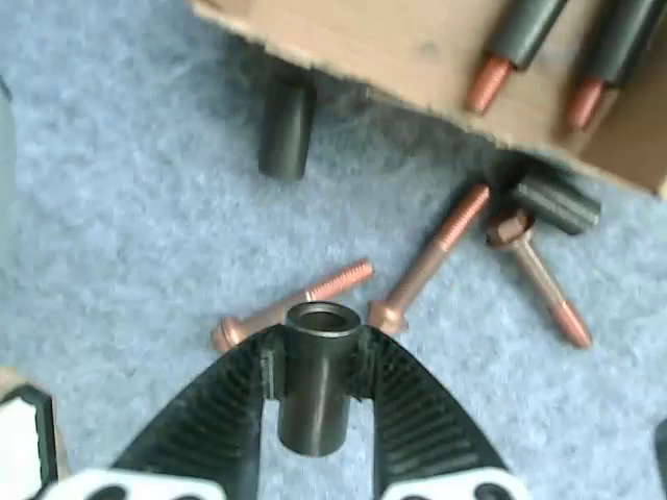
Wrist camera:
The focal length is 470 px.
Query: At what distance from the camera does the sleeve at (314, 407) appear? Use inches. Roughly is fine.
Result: Around 4 in
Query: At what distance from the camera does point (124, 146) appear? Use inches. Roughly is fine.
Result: Around 7 in
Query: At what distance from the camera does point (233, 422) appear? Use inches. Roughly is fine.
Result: Around 3 in
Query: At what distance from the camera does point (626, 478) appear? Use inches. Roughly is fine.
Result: Around 9 in
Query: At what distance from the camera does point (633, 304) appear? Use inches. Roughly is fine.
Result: Around 8 in
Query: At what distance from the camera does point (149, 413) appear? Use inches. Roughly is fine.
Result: Around 9 in
